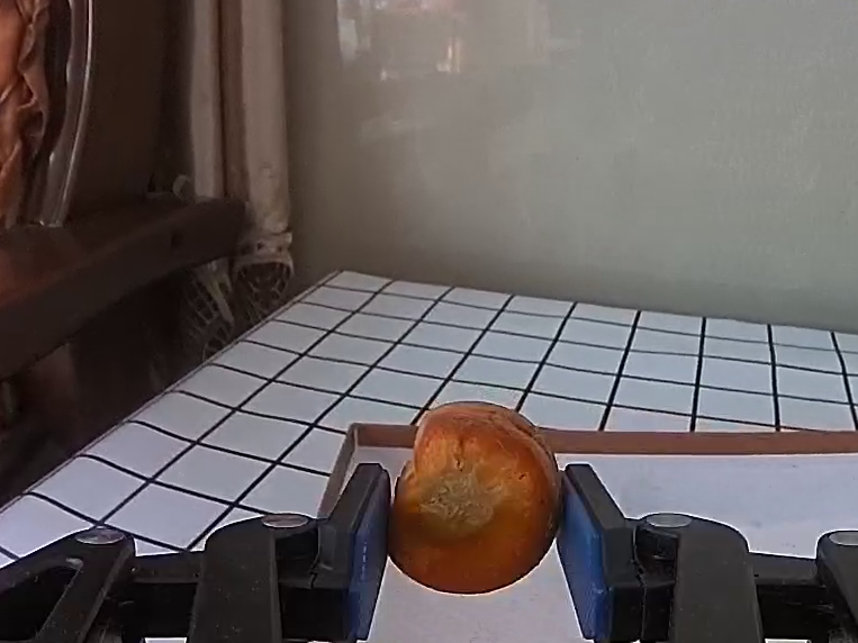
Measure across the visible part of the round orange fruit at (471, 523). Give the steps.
Physical size ≈ 3.2 cm
Edges: (454, 593), (500, 408)
Size in the image = √((500 - 454)² + (593 - 408)²) = 191 px
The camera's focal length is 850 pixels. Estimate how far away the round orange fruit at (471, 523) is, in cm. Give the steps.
Depth = focal length · physical size / size in the image = 850 · 3.2 / 191 = 14.2 cm
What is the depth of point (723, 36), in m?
0.58
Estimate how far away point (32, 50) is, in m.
0.51
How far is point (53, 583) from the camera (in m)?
0.08
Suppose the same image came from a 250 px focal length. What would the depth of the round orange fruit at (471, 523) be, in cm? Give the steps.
Depth = focal length · physical size / size in the image = 250 · 3.2 / 191 = 4.2 cm
